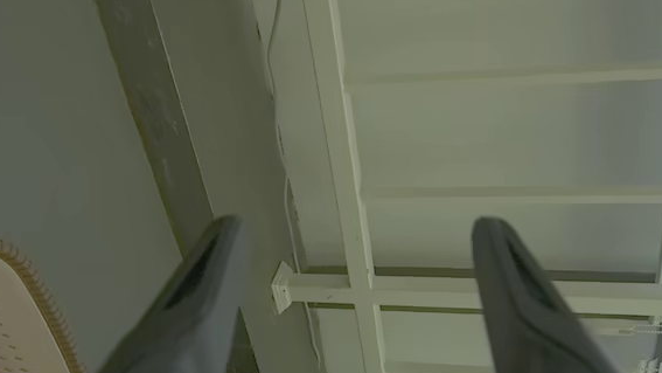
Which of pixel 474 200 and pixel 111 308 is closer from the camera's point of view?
pixel 111 308

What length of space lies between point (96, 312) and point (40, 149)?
0.209 m

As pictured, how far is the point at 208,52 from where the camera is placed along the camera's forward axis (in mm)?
817

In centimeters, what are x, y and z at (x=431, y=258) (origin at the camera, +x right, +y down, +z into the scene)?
(21.3, 15.4, 120.7)

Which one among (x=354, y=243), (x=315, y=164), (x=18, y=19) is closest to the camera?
(x=18, y=19)

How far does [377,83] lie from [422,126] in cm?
28.6

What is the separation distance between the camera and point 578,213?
1.059m

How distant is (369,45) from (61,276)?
2.144 ft

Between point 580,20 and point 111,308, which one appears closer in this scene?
point 111,308

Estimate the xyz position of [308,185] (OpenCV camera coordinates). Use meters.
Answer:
(-0.046, -0.003, 1.146)

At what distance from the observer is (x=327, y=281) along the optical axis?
41.19 inches

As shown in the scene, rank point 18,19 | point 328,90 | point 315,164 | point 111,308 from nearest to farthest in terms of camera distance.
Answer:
point 18,19, point 111,308, point 328,90, point 315,164

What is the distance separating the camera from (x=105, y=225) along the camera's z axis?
0.708 m

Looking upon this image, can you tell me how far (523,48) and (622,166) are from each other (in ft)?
0.959

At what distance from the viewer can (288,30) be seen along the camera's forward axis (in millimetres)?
1005

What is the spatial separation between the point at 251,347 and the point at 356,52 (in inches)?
21.79

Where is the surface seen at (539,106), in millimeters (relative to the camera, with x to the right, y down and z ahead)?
(373, -143, 1017)

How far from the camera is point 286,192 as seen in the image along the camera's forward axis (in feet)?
3.671

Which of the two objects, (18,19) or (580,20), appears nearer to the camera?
(18,19)

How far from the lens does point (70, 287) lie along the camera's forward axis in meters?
0.645

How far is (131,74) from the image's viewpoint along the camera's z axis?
73.2 centimetres

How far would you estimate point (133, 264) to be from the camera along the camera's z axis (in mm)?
757

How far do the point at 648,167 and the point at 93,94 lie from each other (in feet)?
3.045
